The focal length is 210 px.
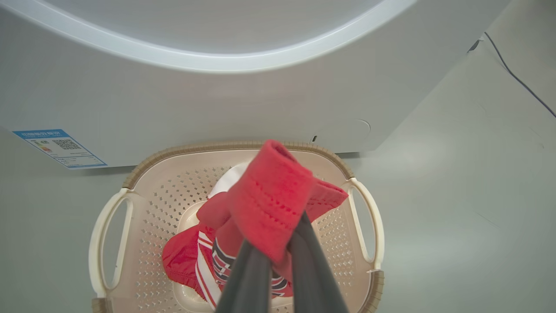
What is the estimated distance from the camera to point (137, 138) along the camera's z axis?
0.255m

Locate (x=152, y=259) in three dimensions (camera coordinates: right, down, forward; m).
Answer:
(-0.149, 0.110, 0.247)

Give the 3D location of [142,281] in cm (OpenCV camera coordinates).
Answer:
(-14.7, 12.5, 22.5)

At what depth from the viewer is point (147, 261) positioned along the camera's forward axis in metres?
0.237

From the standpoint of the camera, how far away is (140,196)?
9.39 inches

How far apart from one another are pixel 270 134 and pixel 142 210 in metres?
0.174

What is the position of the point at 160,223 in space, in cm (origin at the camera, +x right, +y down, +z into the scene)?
(-14.9, 7.1, 26.5)

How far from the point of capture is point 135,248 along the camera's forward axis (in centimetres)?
22.6

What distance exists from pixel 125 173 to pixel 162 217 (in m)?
0.165

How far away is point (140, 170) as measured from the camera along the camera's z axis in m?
0.230

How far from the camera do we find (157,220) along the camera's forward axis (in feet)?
0.863

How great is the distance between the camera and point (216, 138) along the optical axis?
260mm

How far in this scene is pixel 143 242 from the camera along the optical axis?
0.239 m

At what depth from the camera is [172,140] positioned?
0.855 ft
